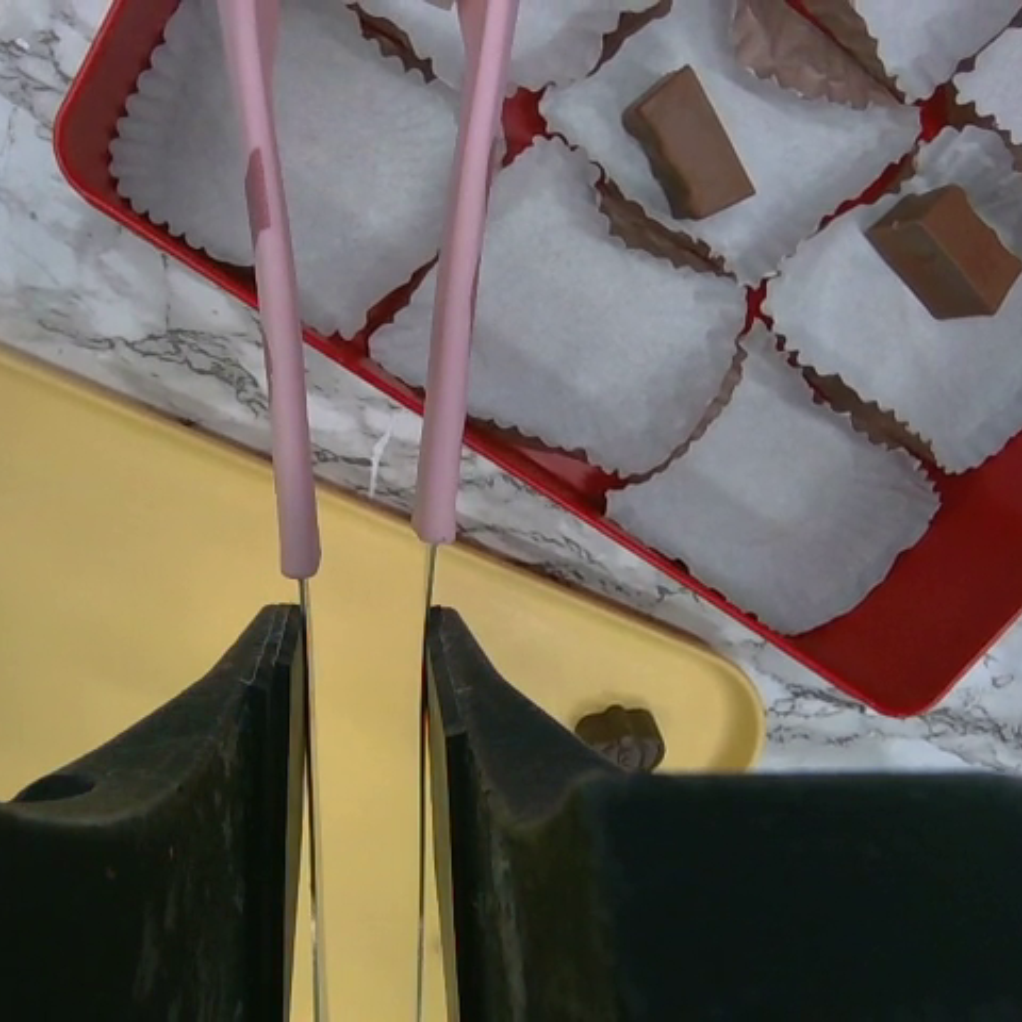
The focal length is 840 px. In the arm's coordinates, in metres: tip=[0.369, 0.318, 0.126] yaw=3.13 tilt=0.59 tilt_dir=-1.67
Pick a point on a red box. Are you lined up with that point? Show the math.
Red box: pixel (999, 537)
Going straight down, the gripper lands at: (360, 487)
Error right in the image ≈ 0.171 m
Error up in the image ≈ -0.008 m
Image right, in the arm's axes = (cos(yaw), sin(yaw)) = (cos(3.13), sin(3.13)) = (-1.000, 0.012)
Image up, in the arm's axes = (-sin(yaw), cos(yaw)) = (-0.012, -1.000)
Move = error right × image right + error up × image up = 0.171 × (-1.000, 0.012) + (-0.008) × (-0.012, -1.000) = (-0.171, 0.010) m
New position = tip + move = (0.369, 0.318) + (-0.171, 0.010) = (0.198, 0.328) m
Distance to move = √((-0.171)² + 0.010²) = 0.171 m
Lined up (within 0.02 m)? 0.171 ≥ 0.02, so no
